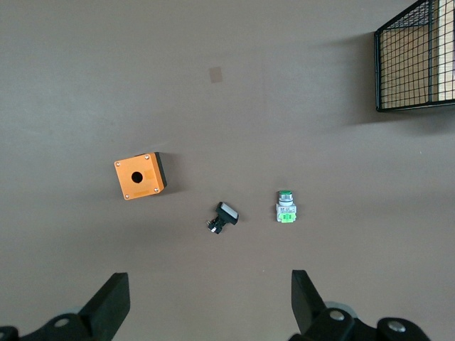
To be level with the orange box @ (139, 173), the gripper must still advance 36.0 centimeters.
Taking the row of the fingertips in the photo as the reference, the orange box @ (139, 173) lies above it.
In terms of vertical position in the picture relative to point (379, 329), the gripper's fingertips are further up.
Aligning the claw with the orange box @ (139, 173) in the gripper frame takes 16.0 centimeters left and 3.1 centimeters up.
